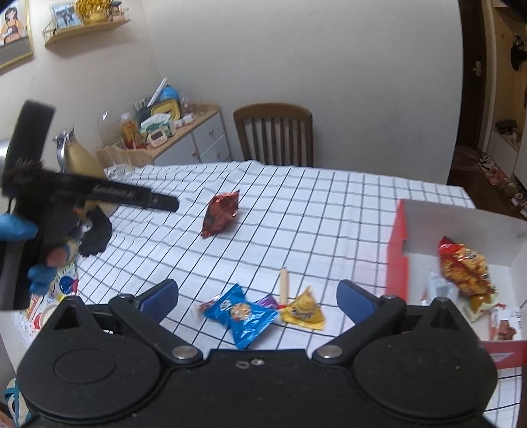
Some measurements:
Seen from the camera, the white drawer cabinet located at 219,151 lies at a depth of 1.284 m.
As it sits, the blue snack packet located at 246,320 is 0.036 m tall.
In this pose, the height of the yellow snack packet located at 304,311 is 0.037 m.
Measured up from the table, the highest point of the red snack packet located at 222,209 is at 0.052 m.
